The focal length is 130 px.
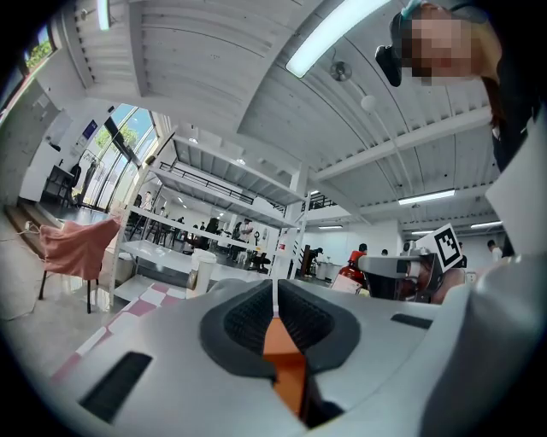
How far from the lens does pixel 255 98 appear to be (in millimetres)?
1430

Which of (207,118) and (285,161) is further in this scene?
(285,161)

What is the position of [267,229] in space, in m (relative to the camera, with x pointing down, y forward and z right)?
(0.414, 4.669, -0.258)

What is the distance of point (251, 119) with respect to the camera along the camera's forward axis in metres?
1.800

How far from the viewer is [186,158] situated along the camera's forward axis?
4.774ft

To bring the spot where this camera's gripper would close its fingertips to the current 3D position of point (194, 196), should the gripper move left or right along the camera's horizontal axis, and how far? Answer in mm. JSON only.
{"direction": "left", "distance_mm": 1118}

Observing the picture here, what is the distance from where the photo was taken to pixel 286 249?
2.036 metres

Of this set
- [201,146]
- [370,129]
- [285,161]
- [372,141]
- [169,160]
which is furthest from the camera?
[169,160]

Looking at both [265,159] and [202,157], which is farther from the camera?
[265,159]

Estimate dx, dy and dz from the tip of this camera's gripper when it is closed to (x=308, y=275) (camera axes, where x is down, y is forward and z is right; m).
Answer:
(2.365, 4.952, 1.415)

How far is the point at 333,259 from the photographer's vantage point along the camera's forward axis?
5095 mm

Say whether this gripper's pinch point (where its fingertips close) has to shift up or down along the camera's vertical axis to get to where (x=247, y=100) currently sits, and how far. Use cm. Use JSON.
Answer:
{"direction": "up", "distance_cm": 158.6}

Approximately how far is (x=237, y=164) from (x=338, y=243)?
205.87 inches

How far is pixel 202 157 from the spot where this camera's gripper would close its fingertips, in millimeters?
1751

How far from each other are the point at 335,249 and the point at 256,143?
16.547 feet

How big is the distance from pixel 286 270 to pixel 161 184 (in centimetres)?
229.9

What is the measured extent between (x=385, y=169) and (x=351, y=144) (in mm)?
910

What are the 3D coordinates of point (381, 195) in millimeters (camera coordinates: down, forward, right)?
(-583, 2708, 2733)

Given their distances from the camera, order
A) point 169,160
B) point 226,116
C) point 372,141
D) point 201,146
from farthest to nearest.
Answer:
point 169,160 > point 226,116 > point 372,141 > point 201,146

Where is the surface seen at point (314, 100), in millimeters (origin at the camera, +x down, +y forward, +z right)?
(-1534, 1292, 518)

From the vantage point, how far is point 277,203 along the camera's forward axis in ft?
7.639

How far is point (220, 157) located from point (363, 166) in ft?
8.198

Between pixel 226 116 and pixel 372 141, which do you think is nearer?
pixel 372 141

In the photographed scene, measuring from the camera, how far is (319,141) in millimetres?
1939

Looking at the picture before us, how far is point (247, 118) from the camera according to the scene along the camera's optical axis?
1.793 m

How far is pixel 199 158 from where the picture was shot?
55.00 inches

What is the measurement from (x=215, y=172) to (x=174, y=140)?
2.313ft
